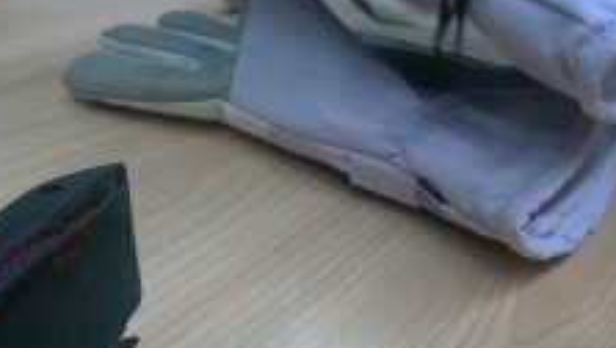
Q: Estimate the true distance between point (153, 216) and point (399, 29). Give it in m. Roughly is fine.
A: about 0.18 m
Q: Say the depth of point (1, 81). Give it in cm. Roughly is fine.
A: about 32 cm
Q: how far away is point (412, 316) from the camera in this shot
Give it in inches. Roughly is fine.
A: about 7 in
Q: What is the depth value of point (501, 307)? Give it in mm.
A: about 174 mm
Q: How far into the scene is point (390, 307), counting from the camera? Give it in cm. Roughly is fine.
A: about 18 cm
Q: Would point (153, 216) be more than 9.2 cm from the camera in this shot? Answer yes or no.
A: yes
